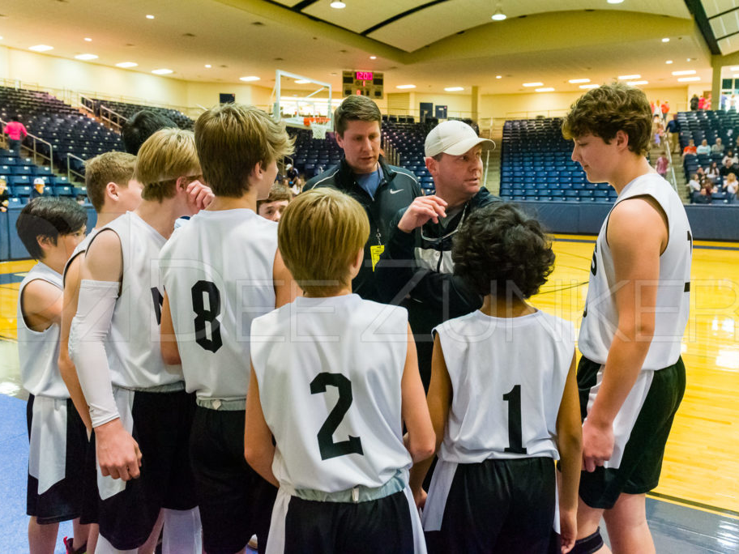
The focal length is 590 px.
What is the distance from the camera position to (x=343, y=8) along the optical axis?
1541 cm

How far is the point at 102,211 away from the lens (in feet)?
6.47

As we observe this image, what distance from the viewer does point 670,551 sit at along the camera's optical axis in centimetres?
233

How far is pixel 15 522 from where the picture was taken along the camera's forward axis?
2.59 m

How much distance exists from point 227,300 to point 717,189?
15685mm

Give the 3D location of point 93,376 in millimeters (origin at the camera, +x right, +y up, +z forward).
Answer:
(-732, -263, 1579)

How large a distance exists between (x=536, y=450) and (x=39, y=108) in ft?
66.1

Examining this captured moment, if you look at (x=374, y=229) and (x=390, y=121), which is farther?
(x=390, y=121)

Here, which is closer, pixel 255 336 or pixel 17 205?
pixel 255 336

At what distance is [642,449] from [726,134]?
19.9 meters

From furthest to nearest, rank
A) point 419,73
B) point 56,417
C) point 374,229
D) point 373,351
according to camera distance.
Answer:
point 419,73 > point 374,229 > point 56,417 > point 373,351

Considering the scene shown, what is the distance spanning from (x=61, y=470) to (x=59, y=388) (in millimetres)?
284

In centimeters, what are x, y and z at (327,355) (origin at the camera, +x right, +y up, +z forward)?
(-9, -17, 131)

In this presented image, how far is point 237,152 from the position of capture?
1518mm

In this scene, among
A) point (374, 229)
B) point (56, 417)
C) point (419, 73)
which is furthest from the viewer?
point (419, 73)

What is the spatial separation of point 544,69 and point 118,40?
1433 centimetres

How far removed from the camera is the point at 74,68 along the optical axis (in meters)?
22.7

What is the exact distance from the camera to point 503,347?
1.48m

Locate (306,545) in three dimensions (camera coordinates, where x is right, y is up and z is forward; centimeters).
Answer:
(-14, -60, 132)

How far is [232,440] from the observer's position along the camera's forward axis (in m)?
1.56

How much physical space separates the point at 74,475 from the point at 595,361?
181 cm

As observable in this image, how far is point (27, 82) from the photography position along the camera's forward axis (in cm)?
2149

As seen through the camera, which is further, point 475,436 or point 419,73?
point 419,73
